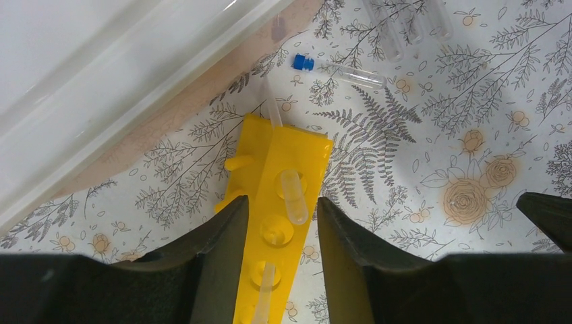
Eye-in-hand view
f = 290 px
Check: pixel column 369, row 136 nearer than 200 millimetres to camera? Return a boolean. false
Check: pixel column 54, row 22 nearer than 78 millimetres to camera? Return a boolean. false
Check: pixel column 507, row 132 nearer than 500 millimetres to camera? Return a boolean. true
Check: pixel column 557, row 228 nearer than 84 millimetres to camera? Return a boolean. false
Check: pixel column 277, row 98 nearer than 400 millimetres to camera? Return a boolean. true
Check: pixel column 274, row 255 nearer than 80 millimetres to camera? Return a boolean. false
